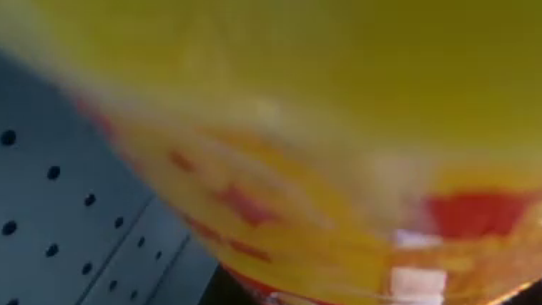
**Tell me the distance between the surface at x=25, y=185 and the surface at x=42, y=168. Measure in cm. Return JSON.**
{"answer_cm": 0.8}

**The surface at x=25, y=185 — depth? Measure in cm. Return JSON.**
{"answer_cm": 17.2}

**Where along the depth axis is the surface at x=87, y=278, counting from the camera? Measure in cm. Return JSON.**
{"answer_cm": 21.6}

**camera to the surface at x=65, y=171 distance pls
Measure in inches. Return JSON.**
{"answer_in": 7.3}

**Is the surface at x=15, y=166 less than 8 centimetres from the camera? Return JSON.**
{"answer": false}

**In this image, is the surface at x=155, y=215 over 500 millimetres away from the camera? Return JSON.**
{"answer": false}

